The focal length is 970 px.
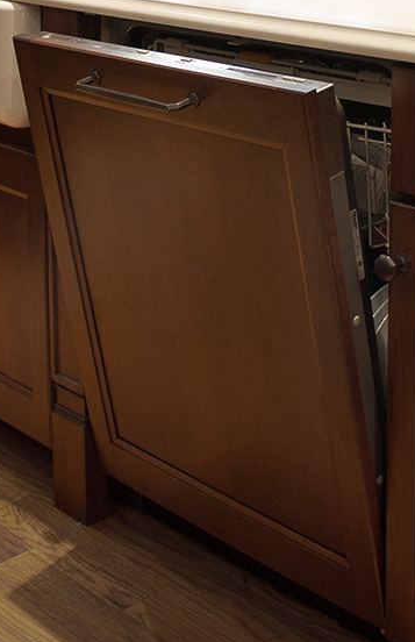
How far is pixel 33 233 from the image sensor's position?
1546 mm

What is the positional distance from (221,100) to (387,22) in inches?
7.7

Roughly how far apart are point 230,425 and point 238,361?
0.39 ft

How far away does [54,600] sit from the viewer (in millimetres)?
1493

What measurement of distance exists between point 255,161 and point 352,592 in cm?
60

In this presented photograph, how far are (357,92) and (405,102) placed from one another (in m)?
0.18

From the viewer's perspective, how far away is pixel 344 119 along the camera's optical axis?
3.47 ft

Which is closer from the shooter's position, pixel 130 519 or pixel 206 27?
pixel 206 27

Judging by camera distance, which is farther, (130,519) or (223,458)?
(130,519)

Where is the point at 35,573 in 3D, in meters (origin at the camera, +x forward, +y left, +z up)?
(1.55, 0.27, -0.40)

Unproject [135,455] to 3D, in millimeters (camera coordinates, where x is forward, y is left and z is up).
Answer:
(1526, 113, -211)

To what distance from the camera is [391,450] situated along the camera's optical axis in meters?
1.14

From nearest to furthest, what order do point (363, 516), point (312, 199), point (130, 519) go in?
point (312, 199), point (363, 516), point (130, 519)

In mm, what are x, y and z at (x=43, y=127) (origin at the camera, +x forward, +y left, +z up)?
(1305, 220, 260)

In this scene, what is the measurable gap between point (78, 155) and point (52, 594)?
0.68 meters

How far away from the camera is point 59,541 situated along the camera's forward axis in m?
1.63

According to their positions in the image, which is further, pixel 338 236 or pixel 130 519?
pixel 130 519

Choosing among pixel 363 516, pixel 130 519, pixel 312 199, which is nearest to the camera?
pixel 312 199

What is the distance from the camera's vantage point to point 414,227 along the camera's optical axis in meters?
1.03

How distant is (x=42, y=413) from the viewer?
1686 millimetres

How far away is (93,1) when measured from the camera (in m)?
1.26

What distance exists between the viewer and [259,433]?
1.27m

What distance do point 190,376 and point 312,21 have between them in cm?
50
